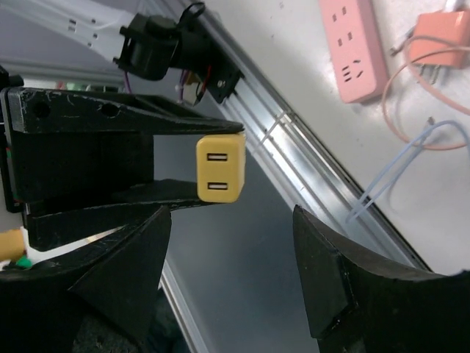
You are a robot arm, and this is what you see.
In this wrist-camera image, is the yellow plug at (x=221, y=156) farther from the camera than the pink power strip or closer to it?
Closer.
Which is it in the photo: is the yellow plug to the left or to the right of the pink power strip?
Left.
